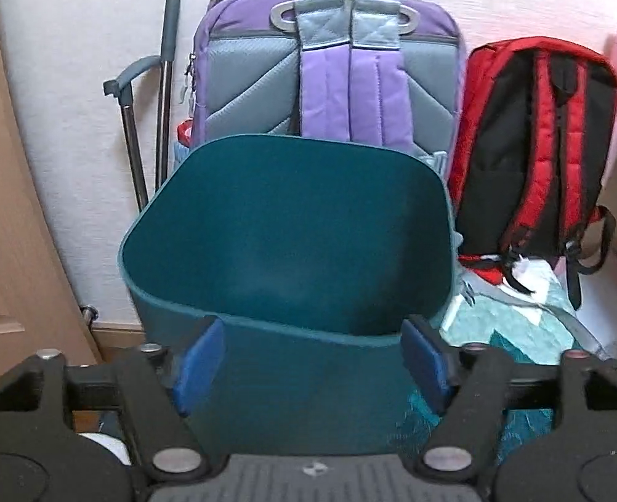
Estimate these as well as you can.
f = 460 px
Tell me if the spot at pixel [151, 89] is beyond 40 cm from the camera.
yes
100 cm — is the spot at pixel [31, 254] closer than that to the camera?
yes
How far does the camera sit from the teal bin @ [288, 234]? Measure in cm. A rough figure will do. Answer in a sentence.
The teal bin @ [288, 234] is at a depth of 47 cm.
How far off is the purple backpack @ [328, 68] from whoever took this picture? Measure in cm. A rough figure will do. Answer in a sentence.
The depth of the purple backpack @ [328, 68] is 43 cm.
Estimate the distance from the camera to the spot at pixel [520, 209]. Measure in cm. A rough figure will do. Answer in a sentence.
Seen from the camera, the spot at pixel [520, 209] lies at a depth of 62 cm.
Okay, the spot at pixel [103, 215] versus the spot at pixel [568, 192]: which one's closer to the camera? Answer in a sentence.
Checking the spot at pixel [103, 215] against the spot at pixel [568, 192], the one with less depth is the spot at pixel [568, 192].
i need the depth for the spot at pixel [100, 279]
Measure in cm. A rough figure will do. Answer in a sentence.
The camera sees the spot at pixel [100, 279] at a depth of 85 cm.
